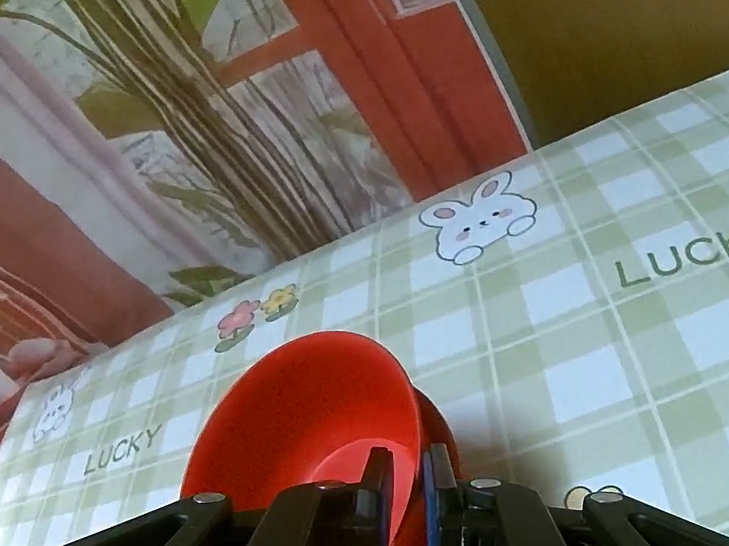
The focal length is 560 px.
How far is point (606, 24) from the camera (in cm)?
36.6
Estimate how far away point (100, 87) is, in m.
0.358
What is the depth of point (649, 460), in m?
0.197
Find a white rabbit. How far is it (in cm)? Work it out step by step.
Position in the image: (496, 212)
Endpoints: (437, 241), (522, 197)
Span in the image = sqrt((522 - 437)**2 + (241 - 197)**2) = 96 px
True span ~ 6.4 cm
Distance from the camera = focal length * true span / span in the image = 560 * 6.4 / 96 = 37.3 cm
